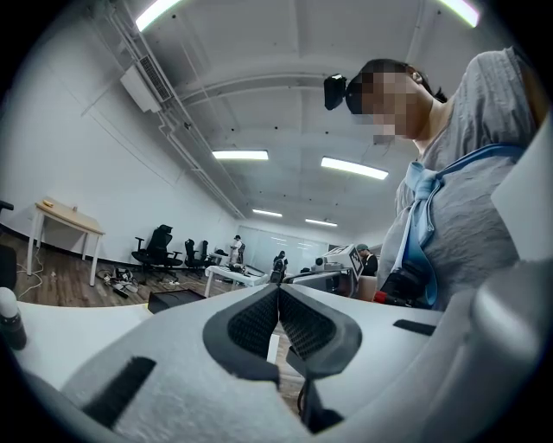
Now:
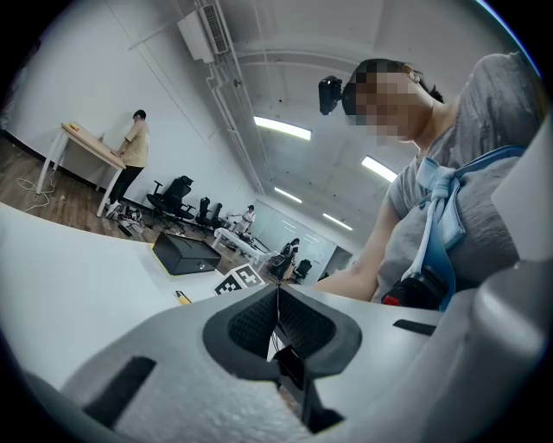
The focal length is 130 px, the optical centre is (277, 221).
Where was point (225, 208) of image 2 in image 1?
[212, 244]
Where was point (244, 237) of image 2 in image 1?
[235, 268]
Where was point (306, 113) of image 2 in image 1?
[259, 135]
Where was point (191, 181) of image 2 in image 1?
[170, 228]
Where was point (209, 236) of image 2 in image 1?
[203, 276]
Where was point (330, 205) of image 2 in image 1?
[309, 209]
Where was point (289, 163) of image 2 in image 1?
[259, 184]
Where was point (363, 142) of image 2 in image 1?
[318, 144]
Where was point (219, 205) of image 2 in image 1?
[205, 242]
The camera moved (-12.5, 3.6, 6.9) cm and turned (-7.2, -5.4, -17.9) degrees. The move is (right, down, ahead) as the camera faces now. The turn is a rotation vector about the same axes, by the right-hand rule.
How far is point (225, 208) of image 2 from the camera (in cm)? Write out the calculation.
Match in image 1: (212, 244)
Lens distortion: small
Without the rotation = (212, 244) rotated by (7.2, 5.4, 17.9) degrees = (226, 209)
Shift in x = 226 - 225 = 1 px, too small to triangulate
Depth ≈ 480.8 cm
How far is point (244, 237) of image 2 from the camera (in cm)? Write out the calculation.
Match in image 1: (235, 268)
Lens distortion: small
Without the rotation = (235, 268) rotated by (7.2, 5.4, 17.9) degrees = (240, 237)
Shift in x = 240 - 244 = -4 px, too small to triangulate
Depth ≈ 224.4 cm
